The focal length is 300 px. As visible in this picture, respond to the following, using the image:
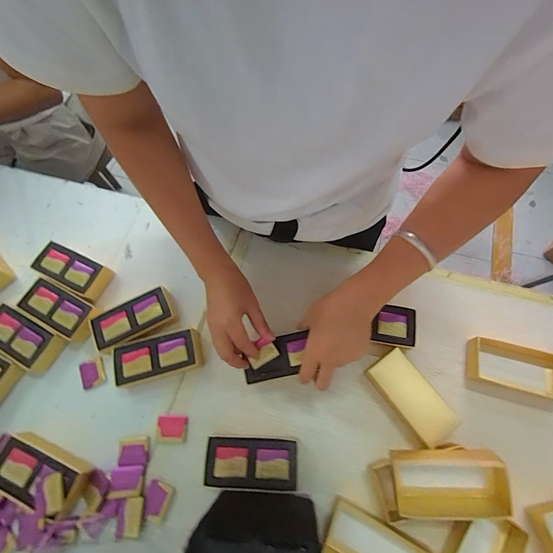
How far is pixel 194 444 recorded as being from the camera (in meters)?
0.41

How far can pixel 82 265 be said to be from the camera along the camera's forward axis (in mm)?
488

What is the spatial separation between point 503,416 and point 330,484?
263mm

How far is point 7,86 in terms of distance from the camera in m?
0.63

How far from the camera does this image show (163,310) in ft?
1.48

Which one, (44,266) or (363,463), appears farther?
(44,266)

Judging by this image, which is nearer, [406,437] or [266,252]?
[406,437]

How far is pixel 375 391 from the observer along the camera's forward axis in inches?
16.72

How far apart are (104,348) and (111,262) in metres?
0.15

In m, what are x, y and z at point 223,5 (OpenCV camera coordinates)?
(-0.030, -0.155, 0.170)

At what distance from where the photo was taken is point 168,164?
0.35 metres

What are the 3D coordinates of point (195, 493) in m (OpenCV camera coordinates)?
(-0.101, 0.273, 0.389)

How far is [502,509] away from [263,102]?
1.485ft

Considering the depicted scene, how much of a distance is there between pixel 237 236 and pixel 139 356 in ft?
0.78

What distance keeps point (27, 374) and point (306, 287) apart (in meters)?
0.44

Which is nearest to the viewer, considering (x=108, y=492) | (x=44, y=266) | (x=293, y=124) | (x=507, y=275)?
(x=293, y=124)

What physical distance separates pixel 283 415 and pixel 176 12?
1.413ft

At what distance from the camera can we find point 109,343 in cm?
43.9

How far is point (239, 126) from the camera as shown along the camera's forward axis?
0.763ft

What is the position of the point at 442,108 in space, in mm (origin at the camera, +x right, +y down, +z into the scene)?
(108, -110, 193)

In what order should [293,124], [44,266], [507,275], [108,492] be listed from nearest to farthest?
[293,124] → [108,492] → [44,266] → [507,275]

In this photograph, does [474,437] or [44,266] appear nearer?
[474,437]

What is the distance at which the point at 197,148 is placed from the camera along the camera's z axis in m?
0.28
